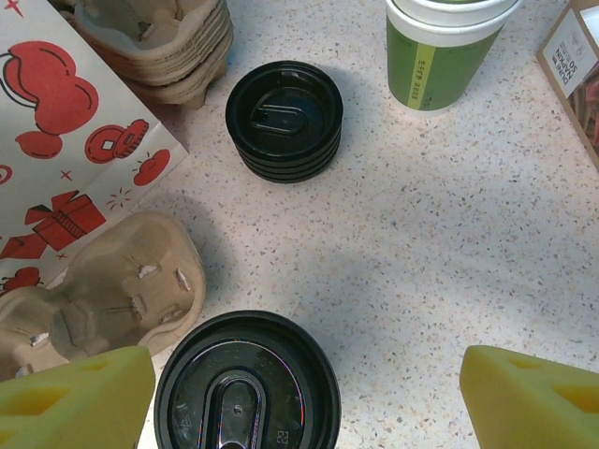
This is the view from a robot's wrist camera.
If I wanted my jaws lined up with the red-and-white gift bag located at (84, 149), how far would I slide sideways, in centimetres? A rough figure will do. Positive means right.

-16

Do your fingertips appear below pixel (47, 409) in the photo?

No

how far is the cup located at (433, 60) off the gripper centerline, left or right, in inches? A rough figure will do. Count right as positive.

3

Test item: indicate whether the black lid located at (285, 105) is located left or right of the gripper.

left

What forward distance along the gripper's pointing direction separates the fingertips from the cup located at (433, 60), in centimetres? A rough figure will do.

20

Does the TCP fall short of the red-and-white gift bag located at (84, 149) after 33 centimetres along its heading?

No

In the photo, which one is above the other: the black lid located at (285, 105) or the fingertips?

The black lid located at (285, 105)

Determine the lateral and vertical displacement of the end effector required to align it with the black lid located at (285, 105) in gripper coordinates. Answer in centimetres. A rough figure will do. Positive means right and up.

-1, 3

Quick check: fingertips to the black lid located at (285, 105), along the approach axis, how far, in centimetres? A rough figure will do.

24

